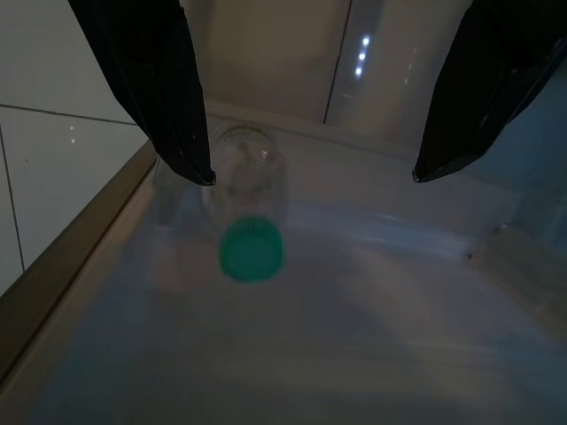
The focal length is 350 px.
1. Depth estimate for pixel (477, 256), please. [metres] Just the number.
0.435
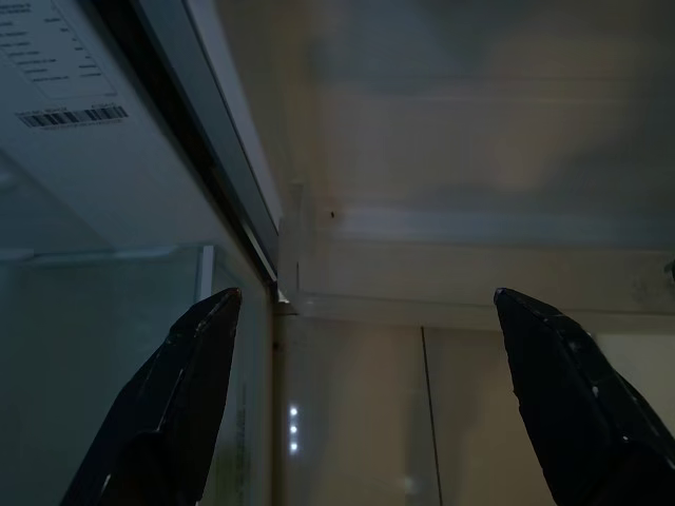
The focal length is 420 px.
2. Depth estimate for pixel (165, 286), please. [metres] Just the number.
0.437
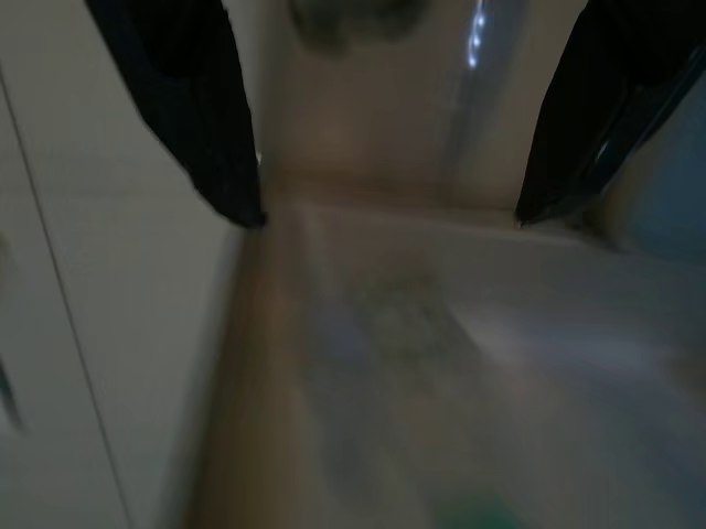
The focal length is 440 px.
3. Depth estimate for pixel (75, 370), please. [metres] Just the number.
0.849
